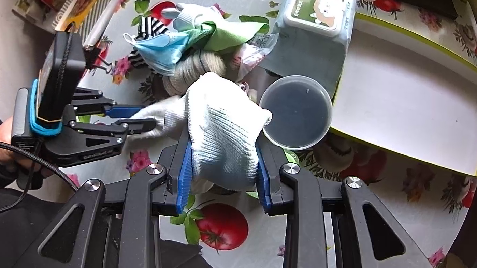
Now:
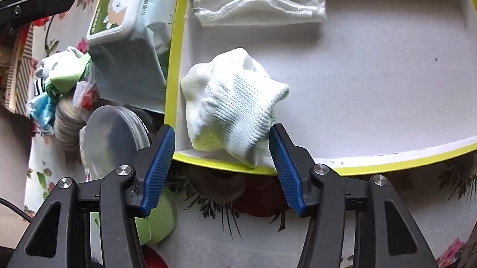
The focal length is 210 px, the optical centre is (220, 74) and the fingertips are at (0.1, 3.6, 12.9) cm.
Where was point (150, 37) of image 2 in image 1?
[346, 46]
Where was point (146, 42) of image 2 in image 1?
[344, 48]
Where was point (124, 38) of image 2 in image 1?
[329, 36]
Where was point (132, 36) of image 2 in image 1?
[335, 38]
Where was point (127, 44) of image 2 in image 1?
[328, 41]
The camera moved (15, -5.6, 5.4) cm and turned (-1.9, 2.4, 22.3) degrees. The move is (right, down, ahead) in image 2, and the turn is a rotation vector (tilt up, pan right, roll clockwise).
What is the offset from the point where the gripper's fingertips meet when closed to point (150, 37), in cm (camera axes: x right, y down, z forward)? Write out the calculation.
Match in image 1: (346, 46)
Lens distortion: too large to triangulate
Estimated depth ~ 13.8 cm
Right of the camera ~ -4.9 cm
Down from the camera ~ -2.6 cm
From the fingertips = (right, down, depth) - fingertips = (-4.9, -2.6, 13.8) - (0.1, 3.6, 12.9) = (-5.0, -6.2, 0.9) cm
Is that point where the fingertips would close? no
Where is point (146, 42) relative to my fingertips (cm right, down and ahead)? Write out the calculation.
Match in image 1: (344, 48)
Lens distortion: too large to triangulate
Estimated depth ~ 13.8 cm
Right of the camera ~ -5.1 cm
Down from the camera ~ -2.2 cm
From the fingertips = (right, down, depth) - fingertips = (-5.1, -2.2, 13.8) - (0.1, 3.6, 12.9) = (-5.2, -5.8, 0.9) cm
Is that point where the fingertips would close? no
